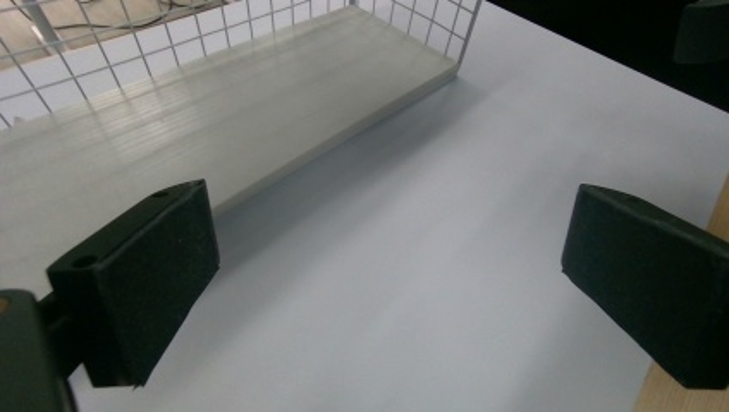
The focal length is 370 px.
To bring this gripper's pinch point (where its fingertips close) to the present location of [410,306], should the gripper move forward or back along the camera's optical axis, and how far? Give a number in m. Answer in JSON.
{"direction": "forward", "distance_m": 0.113}

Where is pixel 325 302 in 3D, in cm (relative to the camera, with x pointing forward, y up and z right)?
(22.0, -5.7, -2.3)

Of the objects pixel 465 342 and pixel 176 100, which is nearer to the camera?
pixel 465 342

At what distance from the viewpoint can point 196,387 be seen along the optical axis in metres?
0.186

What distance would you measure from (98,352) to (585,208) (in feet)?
0.337

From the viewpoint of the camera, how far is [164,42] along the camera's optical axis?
1.155ft

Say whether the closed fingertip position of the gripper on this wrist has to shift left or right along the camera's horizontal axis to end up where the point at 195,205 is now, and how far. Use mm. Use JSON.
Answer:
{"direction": "left", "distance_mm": 48}

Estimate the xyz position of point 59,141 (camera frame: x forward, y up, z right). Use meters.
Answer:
(0.255, 0.045, -0.210)

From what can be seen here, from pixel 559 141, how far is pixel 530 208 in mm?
94

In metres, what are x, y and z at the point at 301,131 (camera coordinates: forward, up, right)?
(0.286, 0.058, -0.048)

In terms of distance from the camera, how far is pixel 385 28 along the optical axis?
0.396 metres

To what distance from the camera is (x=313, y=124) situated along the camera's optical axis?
0.292m

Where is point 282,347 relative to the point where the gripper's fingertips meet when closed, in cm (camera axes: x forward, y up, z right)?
(9.1, -7.5, -5.4)

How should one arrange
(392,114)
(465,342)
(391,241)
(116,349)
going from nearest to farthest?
1. (116,349)
2. (465,342)
3. (391,241)
4. (392,114)

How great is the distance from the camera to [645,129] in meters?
0.360

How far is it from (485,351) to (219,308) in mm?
154

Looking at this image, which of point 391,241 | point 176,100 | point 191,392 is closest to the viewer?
point 191,392

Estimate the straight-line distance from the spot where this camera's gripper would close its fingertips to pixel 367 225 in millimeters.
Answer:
147

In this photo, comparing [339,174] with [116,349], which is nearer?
[116,349]

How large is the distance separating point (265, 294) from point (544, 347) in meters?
0.166

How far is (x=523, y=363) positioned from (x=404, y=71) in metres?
0.263

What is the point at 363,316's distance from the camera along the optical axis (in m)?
0.218

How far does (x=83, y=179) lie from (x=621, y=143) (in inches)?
17.05

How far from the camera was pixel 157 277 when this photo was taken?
0.071 meters

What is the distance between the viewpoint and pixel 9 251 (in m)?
0.204

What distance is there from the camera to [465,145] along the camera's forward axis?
1.045 ft
